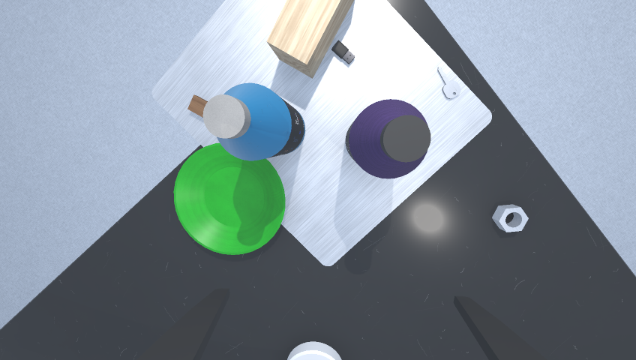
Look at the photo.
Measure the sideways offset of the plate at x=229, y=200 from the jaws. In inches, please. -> Left 5.6 in
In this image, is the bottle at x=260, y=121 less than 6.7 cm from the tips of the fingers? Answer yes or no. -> No
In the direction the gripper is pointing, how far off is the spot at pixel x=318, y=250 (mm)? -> 254 mm
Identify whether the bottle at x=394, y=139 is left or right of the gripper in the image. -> Right
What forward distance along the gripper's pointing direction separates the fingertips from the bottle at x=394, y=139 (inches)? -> 3.2 in
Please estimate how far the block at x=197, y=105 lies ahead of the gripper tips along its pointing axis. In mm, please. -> 284 mm
